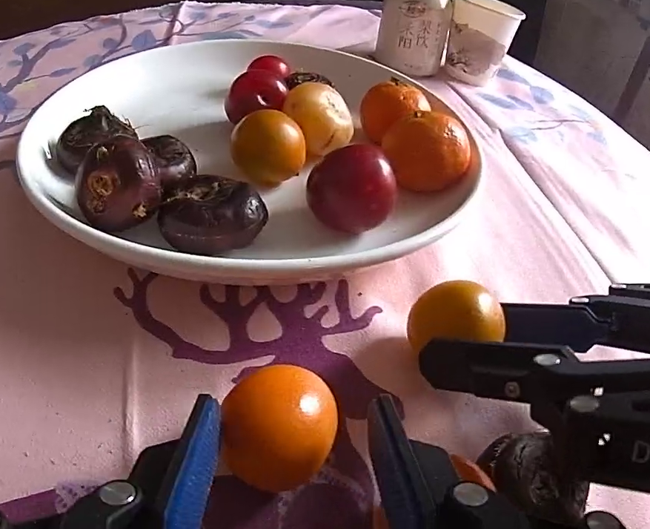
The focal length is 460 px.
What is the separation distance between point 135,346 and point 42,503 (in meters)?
0.071

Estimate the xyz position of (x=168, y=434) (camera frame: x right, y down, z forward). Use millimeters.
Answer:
(-53, 57, 140)

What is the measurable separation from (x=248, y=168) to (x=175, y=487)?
168 millimetres

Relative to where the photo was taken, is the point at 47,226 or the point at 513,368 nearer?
the point at 513,368

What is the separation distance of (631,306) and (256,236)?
15.4cm

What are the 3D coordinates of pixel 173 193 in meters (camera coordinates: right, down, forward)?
(-0.065, -0.031, 0.188)

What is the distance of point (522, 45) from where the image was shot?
4.368 ft

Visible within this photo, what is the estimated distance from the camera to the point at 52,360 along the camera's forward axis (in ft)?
0.495

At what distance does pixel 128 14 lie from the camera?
0.463 m

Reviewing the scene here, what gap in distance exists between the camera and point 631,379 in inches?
3.77

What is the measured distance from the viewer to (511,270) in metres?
0.227

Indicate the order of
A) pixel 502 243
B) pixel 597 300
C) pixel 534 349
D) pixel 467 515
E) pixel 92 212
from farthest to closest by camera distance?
pixel 502 243 → pixel 92 212 → pixel 597 300 → pixel 534 349 → pixel 467 515

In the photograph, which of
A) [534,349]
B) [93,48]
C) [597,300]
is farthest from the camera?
[93,48]

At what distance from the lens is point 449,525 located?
7.1 centimetres

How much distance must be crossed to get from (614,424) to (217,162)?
22.4 centimetres

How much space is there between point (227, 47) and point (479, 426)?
0.312m

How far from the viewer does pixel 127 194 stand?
0.172m

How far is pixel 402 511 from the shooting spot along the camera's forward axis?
0.079m

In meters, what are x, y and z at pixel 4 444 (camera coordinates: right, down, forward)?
(-0.113, 0.062, 0.123)

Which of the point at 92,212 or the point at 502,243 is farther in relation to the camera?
the point at 502,243

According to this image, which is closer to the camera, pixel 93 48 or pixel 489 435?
pixel 489 435

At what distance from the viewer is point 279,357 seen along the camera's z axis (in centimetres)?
17.0

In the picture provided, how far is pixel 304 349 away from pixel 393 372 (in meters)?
0.036
